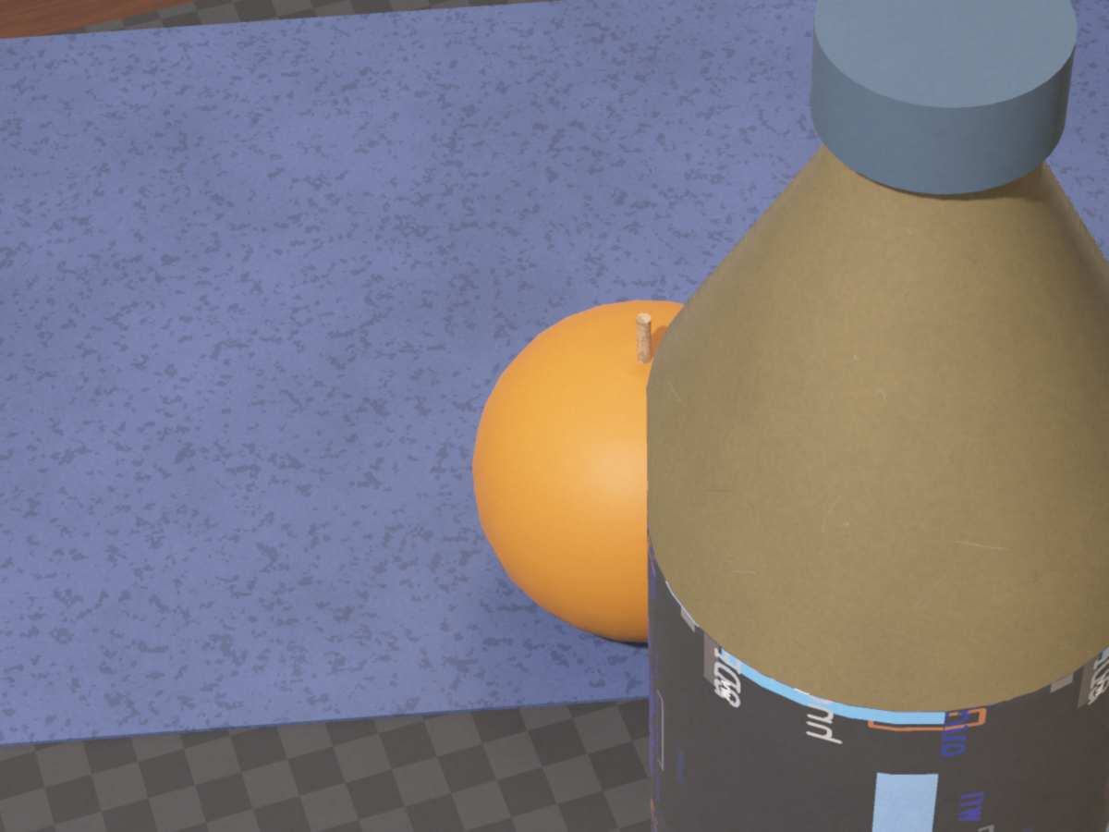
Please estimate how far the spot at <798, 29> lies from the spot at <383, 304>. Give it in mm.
It's about 126mm.

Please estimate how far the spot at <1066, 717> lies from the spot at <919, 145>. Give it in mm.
It's about 92mm.

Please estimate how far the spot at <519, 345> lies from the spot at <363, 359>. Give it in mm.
It's about 32mm.

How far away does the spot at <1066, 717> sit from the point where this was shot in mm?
Somewhere near 378mm.

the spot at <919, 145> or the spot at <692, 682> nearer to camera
The spot at <919, 145> sits closer.

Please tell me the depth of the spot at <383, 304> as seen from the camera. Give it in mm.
Close to 598mm.

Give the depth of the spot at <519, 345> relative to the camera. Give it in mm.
588mm from the camera.

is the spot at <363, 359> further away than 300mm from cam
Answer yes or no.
yes

